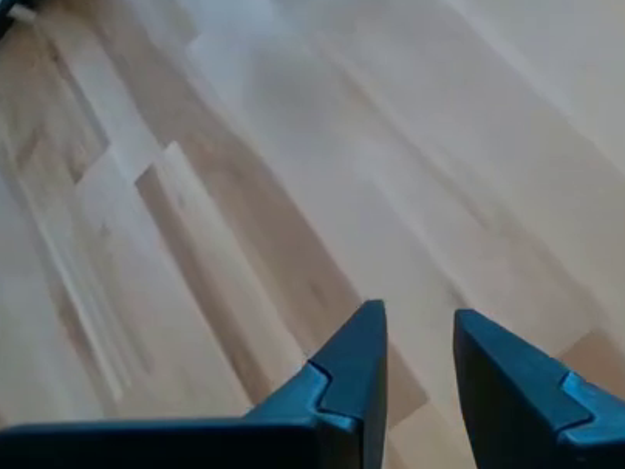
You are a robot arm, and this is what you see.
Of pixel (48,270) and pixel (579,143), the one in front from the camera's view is pixel (579,143).
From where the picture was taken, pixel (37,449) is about 3.8 cm away.
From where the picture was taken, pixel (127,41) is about 38.9 cm away.
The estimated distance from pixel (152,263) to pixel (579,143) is 26.4 cm.
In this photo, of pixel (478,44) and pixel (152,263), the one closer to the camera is pixel (478,44).
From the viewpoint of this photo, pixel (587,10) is 22.3 cm away.
